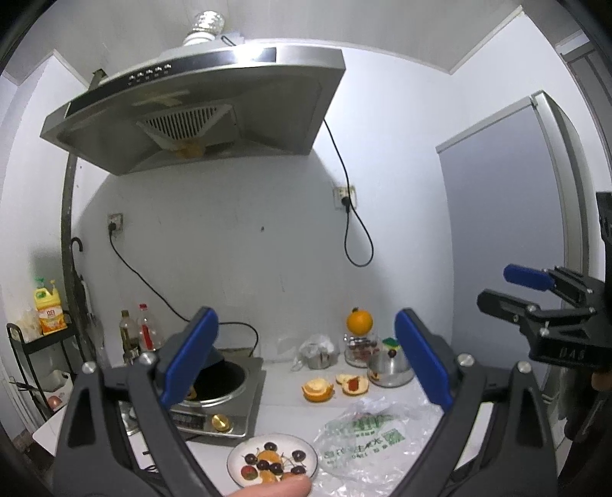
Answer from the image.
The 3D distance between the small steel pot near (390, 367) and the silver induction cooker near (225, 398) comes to 19.0 in.
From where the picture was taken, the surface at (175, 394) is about 2.6 in away.
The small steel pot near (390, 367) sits 24.2 in from the camera.
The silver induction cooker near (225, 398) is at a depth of 19.1 in.
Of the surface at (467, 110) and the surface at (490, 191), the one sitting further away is the surface at (467, 110).
